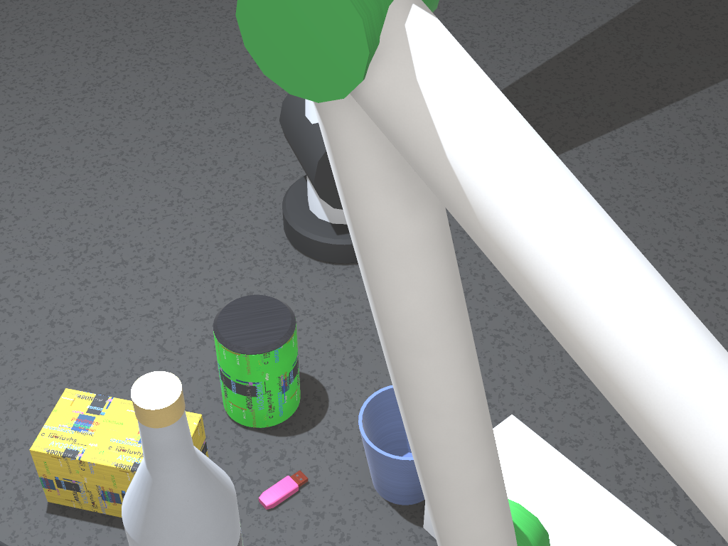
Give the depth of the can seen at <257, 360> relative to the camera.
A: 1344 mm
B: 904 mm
B
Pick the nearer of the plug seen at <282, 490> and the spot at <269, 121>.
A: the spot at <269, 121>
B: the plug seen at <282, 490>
B
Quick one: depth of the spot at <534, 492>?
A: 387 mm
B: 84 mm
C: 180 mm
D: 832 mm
D
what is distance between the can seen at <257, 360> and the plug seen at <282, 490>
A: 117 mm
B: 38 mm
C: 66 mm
A
